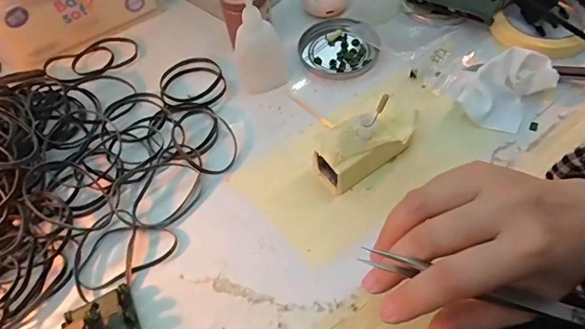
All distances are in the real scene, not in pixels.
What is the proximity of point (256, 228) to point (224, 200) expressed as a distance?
0.04 meters

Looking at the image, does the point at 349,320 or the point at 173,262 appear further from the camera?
the point at 173,262

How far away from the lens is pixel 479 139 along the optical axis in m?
0.36

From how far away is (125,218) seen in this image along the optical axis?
13.23 inches

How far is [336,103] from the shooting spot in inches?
15.53

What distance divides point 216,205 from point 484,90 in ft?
0.81

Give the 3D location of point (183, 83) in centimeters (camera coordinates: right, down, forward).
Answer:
(-10.5, -7.9, 42.4)

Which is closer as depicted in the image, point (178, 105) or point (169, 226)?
point (169, 226)

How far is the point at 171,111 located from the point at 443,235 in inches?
10.63

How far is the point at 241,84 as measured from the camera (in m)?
0.41

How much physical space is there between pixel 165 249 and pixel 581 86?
0.38 m

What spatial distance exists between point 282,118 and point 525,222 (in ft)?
0.77

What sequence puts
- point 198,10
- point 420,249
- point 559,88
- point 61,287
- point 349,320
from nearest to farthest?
point 420,249
point 349,320
point 61,287
point 559,88
point 198,10

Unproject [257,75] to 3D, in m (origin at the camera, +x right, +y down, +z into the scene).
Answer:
(-0.032, -0.082, 0.400)

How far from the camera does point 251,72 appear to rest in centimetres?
39.7

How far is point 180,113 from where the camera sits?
1.285 ft

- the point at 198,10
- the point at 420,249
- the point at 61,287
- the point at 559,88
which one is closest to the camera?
the point at 420,249

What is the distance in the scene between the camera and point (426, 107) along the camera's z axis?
0.37 meters

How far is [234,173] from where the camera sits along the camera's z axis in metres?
0.36

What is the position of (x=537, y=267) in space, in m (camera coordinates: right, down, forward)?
(0.112, 0.047, 0.196)

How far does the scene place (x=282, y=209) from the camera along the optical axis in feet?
1.12

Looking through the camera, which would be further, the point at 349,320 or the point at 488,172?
the point at 349,320

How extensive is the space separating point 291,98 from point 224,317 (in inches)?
7.88
